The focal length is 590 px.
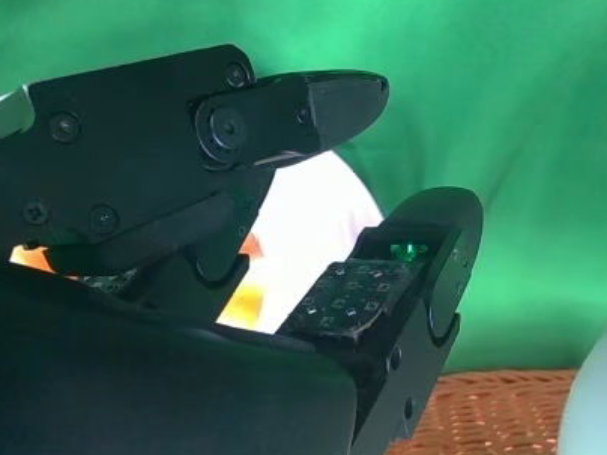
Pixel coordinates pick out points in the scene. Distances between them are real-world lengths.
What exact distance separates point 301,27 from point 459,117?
0.072 m

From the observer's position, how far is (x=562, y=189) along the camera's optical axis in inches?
10.07

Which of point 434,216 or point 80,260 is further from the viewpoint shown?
point 434,216

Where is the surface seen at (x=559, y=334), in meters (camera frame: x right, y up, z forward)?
(0.143, -0.060, 0.311)

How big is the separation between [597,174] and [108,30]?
0.683 ft

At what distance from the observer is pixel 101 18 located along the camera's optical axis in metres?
0.205

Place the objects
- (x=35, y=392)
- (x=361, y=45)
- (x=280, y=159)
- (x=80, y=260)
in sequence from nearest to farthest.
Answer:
(x=35, y=392) → (x=80, y=260) → (x=280, y=159) → (x=361, y=45)

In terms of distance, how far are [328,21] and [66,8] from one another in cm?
8.7

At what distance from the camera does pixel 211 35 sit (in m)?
0.210

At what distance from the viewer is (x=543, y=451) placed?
0.269m

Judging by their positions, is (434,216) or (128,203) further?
(434,216)

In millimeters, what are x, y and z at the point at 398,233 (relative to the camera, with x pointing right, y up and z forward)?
(26, -2, 158)

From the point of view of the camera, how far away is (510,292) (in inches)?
11.41

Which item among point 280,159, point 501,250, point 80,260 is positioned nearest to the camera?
point 80,260

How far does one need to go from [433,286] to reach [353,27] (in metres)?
0.114

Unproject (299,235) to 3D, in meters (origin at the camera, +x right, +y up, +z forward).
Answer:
(-0.001, -0.003, 0.253)

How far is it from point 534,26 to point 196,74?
6.03 inches

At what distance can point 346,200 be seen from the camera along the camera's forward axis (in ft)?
0.774

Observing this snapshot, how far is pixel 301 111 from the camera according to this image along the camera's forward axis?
0.416 feet

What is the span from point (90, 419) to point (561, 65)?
21.6 centimetres

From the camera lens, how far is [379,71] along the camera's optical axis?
22.0cm

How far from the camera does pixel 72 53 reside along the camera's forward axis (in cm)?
21.1
